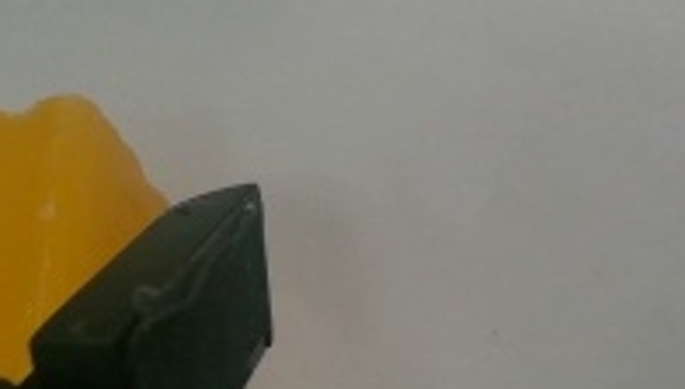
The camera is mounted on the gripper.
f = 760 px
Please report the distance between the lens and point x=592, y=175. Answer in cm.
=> It's about 21.2cm away.
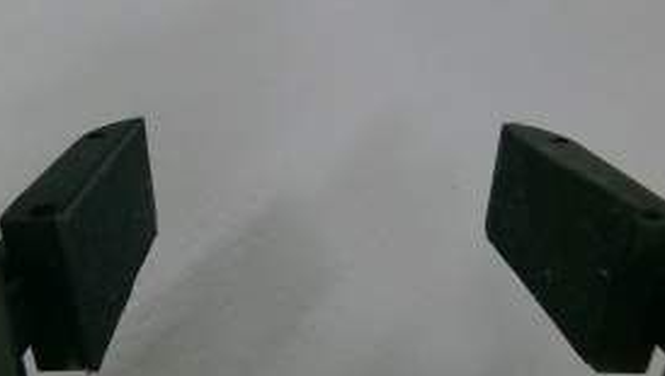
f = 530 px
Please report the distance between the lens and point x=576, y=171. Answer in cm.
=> It's about 8.6cm away.
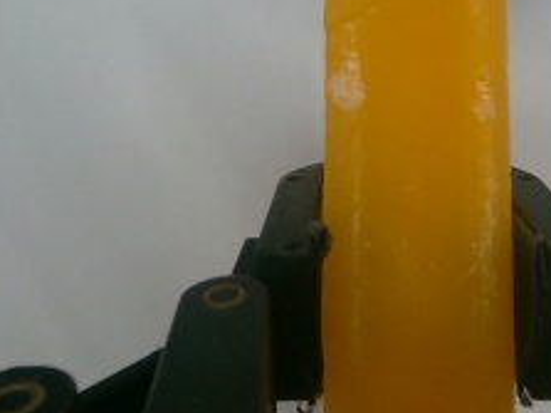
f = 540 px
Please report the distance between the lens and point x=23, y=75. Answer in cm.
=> It's about 23.2cm away.
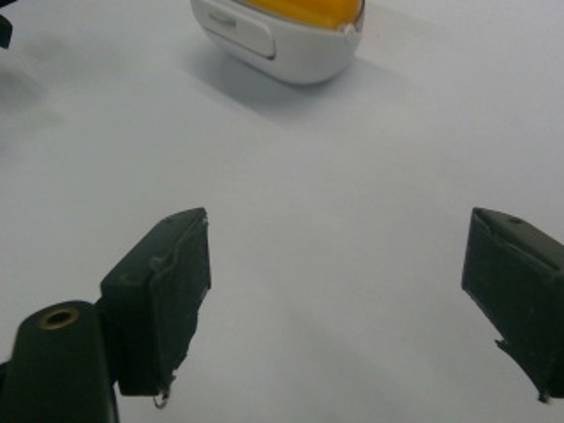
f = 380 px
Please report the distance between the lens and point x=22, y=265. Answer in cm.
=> It's about 23.7cm away.
